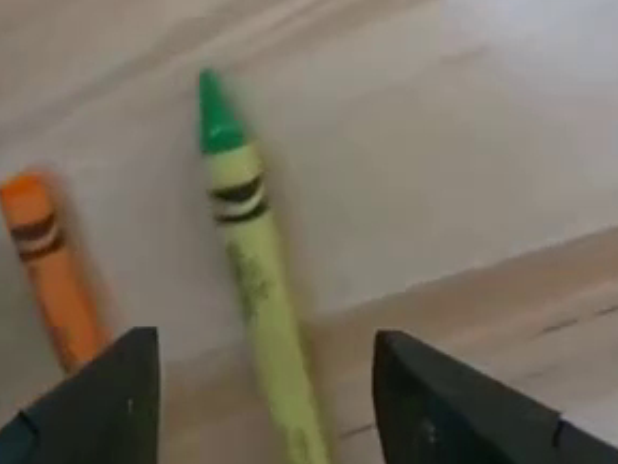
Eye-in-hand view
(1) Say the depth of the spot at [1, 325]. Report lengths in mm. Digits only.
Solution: 130
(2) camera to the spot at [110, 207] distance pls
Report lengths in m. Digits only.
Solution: 0.122
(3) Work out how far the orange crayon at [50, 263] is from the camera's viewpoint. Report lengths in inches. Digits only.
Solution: 4.7
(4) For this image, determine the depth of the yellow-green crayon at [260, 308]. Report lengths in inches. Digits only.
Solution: 4.8
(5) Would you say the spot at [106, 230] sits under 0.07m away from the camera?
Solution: No
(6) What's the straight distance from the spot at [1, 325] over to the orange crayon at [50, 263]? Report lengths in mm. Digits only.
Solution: 22
